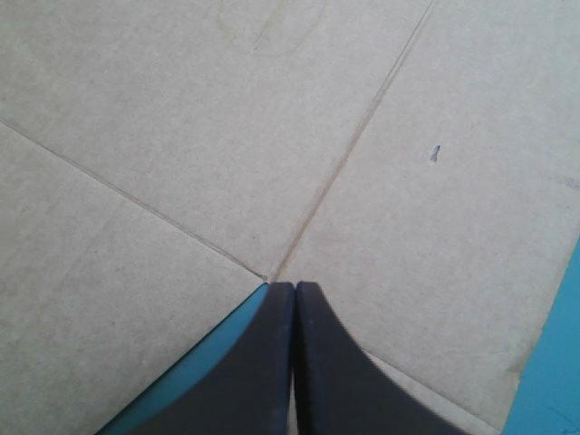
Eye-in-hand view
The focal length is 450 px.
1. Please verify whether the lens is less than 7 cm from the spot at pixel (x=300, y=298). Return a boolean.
false
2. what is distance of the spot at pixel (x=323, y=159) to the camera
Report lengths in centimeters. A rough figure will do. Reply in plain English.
Relative to the camera, the spot at pixel (x=323, y=159) sits at a depth of 19 cm.
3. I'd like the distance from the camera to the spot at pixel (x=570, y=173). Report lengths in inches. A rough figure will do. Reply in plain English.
Looking through the camera, the spot at pixel (x=570, y=173) is about 8 in away.
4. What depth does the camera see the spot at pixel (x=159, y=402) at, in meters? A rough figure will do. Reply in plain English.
The estimated depth of the spot at pixel (x=159, y=402) from the camera is 0.16 m.
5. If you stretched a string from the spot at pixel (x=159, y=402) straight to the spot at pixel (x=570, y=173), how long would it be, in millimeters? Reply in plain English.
The estimated distance from the spot at pixel (x=570, y=173) to the spot at pixel (x=159, y=402) is 189 mm.
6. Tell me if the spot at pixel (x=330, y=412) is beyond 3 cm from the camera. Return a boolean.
true
